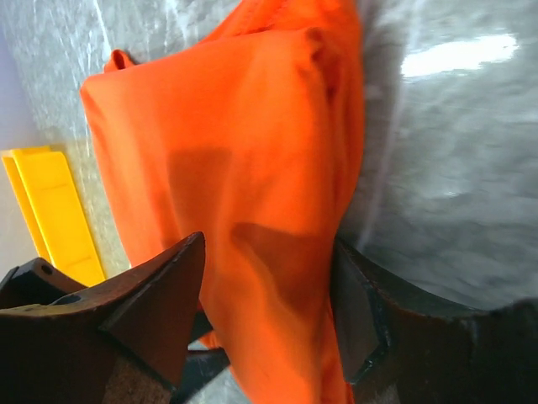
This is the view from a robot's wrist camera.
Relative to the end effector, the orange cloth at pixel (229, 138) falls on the left.
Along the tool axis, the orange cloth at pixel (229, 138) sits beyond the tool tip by 3cm.
